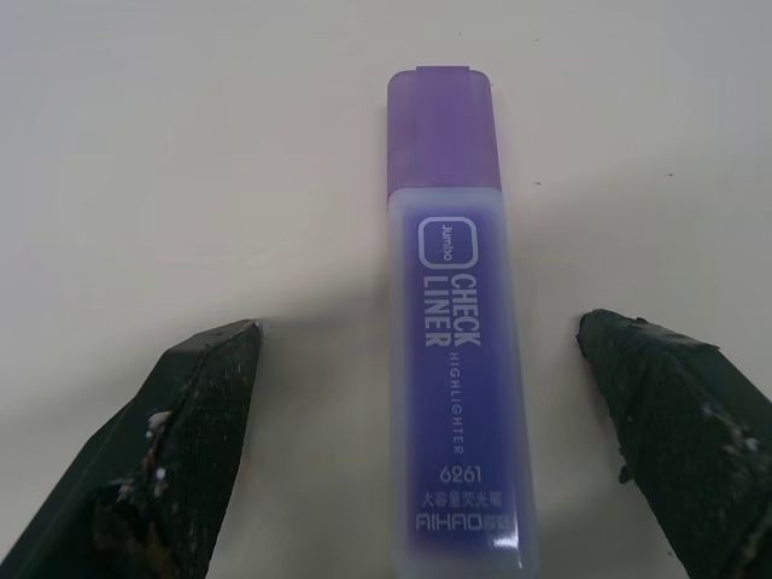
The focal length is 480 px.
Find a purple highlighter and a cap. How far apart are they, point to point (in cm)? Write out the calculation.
Purple highlighter: pixel (465, 515), depth ~ 8.1 cm
Cap: pixel (440, 105), depth ~ 11.4 cm
Offset across the image ~ 8.3 cm
Depth offset = 11.4 - 8.1 = 3.3 cm
Total distance = sqrt(offset across the image**2 + depth offset**2) = sqrt(8.3**2 + 3.3**2) = 8.9 cm
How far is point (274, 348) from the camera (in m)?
0.110
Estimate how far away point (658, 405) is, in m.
0.073
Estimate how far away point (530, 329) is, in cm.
11.2
